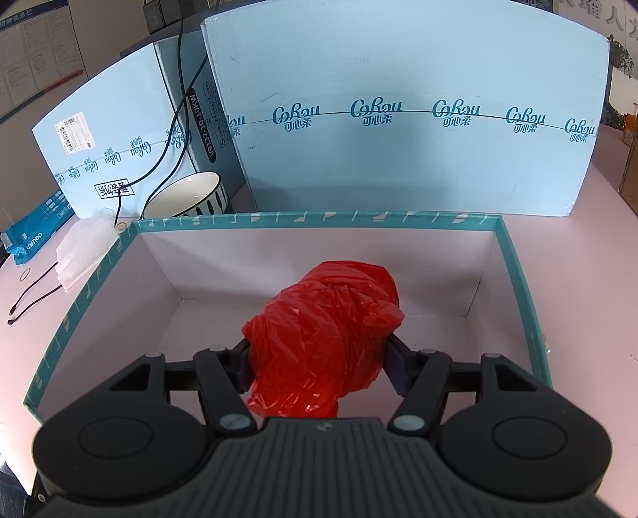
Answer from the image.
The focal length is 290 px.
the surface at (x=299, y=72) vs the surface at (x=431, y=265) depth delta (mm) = 41
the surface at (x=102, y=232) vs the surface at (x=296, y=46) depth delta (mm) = 173
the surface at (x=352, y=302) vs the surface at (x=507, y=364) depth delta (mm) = 45
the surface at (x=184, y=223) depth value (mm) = 224
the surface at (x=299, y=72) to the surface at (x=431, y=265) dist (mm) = 228
